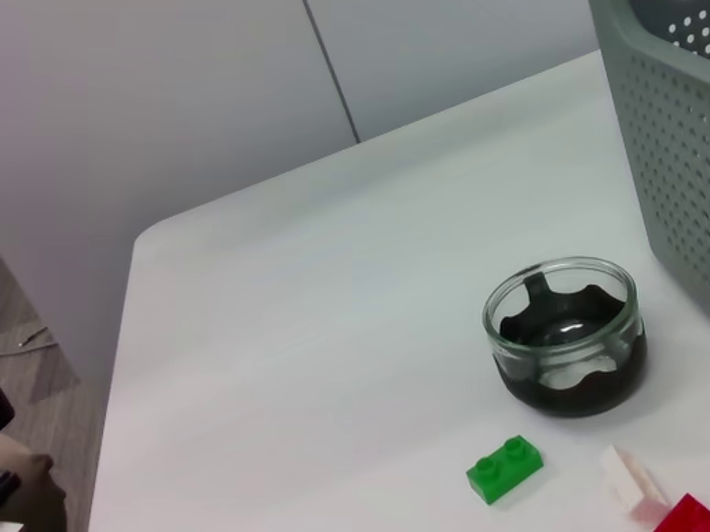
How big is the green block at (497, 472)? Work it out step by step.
Actual size: about 3.2 cm
Edges: (474, 490), (532, 447)
Apparent size = sqrt((532 - 474)^2 + (490 - 447)^2) = 72 px
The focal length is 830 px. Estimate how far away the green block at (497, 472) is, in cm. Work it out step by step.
Depth = focal length * actual size / apparent size = 830 * 3.2 / 72 = 36.9 cm
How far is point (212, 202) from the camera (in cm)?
77.3
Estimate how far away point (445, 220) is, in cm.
60.3
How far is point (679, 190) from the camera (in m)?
0.390
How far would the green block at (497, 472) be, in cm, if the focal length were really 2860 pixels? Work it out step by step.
Depth = focal length * actual size / apparent size = 2860 * 3.2 / 72 = 127.1 cm
